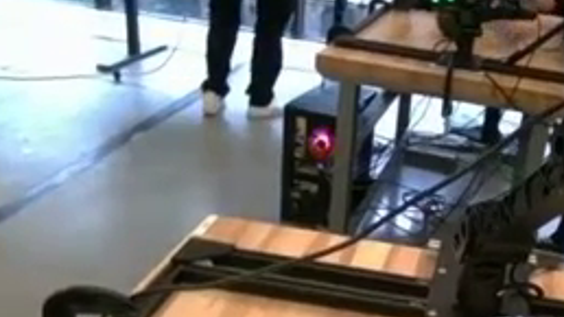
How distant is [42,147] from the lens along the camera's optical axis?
3.654 meters

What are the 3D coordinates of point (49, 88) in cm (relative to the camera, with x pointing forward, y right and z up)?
(449.9, -127.3, 37.4)

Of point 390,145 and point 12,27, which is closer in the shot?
point 390,145

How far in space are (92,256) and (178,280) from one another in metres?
1.892

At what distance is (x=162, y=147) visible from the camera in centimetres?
372.3

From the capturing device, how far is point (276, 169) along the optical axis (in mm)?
3499

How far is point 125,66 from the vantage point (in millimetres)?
4945

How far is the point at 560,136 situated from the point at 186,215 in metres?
2.539

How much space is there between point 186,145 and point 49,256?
1.195m

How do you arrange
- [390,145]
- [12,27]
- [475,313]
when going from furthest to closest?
[12,27] > [390,145] > [475,313]

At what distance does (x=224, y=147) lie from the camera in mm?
3756

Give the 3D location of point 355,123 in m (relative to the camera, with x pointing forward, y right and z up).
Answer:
(2.286, 0.236, 0.110)

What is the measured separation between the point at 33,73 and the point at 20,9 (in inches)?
47.22

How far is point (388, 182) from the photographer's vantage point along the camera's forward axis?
2.893 metres

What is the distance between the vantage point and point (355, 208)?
8.568ft

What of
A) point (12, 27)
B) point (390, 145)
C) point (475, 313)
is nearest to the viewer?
point (475, 313)

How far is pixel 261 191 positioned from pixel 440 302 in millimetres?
2481

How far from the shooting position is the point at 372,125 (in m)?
2.750

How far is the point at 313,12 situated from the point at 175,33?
106.5 cm

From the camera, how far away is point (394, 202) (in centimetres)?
283.2

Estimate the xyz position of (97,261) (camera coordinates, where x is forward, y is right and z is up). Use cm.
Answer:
(266.9, -62.8, -36.9)

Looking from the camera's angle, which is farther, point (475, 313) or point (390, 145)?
point (390, 145)
